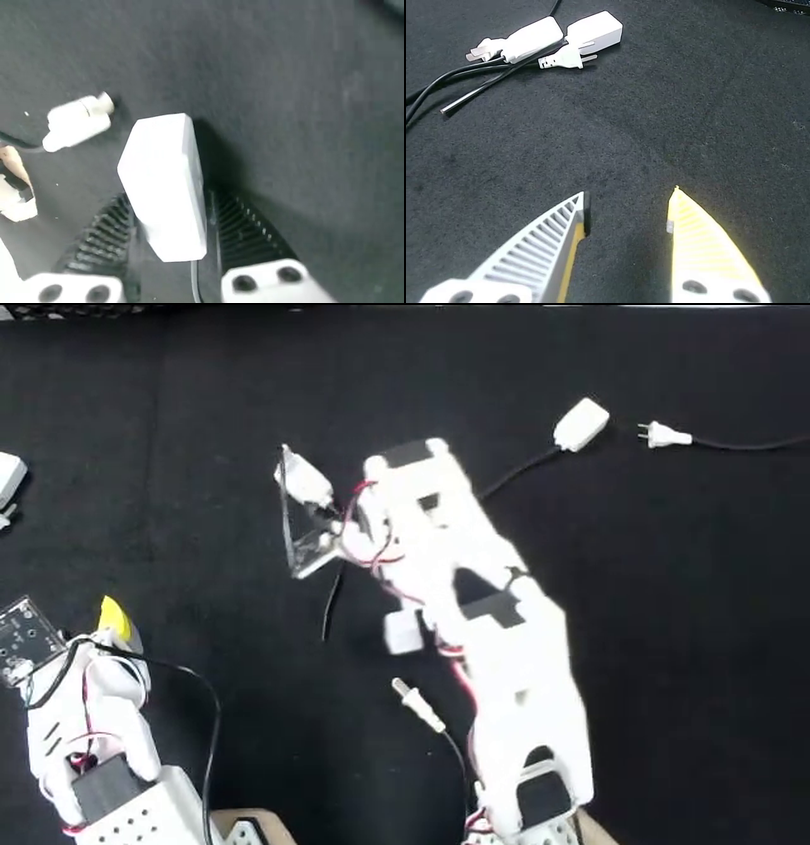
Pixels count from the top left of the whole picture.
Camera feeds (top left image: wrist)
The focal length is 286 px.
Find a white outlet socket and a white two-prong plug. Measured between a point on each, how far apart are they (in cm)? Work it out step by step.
White outlet socket: pixel (165, 183), depth ≈ 9.4 cm
White two-prong plug: pixel (78, 119), depth ≈ 12.8 cm
Difference in the image plane ≈ 4.9 cm
Depth difference = 12.8 - 9.4 = 3.4 cm
Distance = √(difference in the image plane² + depth difference²) = √(4.9² + 3.4²) = 6.0 cm
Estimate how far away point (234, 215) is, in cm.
10.5
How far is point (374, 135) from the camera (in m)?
0.09
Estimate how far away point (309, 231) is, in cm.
11.7
